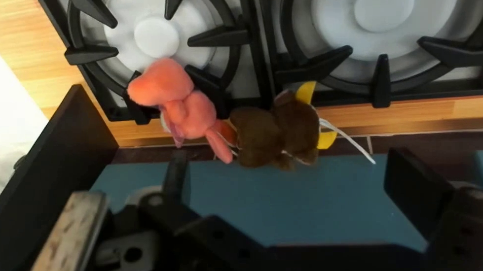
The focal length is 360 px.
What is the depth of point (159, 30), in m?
0.24
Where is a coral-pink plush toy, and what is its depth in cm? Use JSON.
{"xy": [198, 115], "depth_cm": 23.8}
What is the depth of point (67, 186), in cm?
29.0
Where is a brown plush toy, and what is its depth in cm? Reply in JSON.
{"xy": [260, 134], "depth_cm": 24.6}
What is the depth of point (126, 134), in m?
0.34
